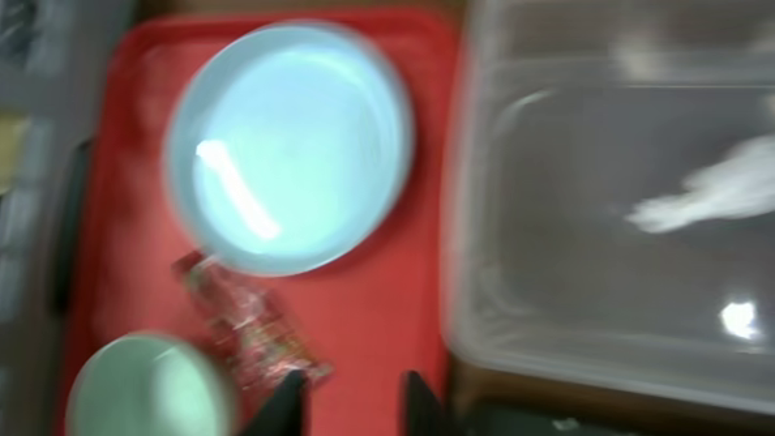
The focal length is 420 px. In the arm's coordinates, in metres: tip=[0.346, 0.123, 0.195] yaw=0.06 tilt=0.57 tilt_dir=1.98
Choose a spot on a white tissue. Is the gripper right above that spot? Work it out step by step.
White tissue: pixel (710, 196)
Spot straight below the gripper: (417, 314)
Gap right in the image ≈ 0.179 m
Gap up in the image ≈ 0.075 m
Image right, in the arm's axes = (cos(yaw), sin(yaw)) = (cos(0.06), sin(0.06)) = (0.998, 0.060)
Image up, in the arm's axes = (-sin(yaw), cos(yaw)) = (-0.060, 0.998)
Move = gap right × image right + gap up × image up = 0.179 × (0.998, 0.060) + 0.075 × (-0.060, 0.998) = (0.174, 0.086) m
New position = tip + move = (0.346, 0.123) + (0.174, 0.086) = (0.520, 0.209) m
Length of the move = √(0.174² + 0.086²) = 0.194 m
Lined up (within 0.02 m)? 0.194 ≥ 0.02, so no
